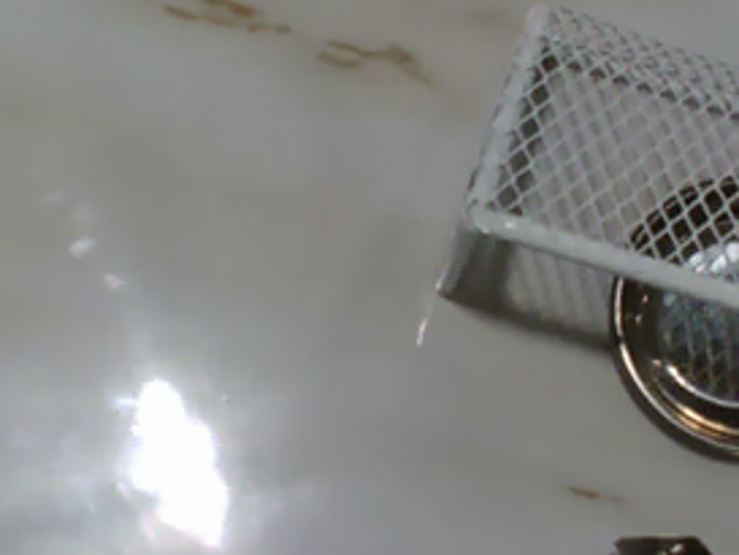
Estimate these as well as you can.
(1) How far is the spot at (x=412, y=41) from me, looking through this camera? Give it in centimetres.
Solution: 28.5 centimetres
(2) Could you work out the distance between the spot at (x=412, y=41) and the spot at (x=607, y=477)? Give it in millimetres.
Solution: 109 millimetres
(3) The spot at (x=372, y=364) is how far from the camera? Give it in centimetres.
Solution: 26.7 centimetres
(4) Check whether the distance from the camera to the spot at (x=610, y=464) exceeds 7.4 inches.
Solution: Yes
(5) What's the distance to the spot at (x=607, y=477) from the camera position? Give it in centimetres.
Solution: 26.2 centimetres
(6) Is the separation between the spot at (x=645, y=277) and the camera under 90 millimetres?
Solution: No
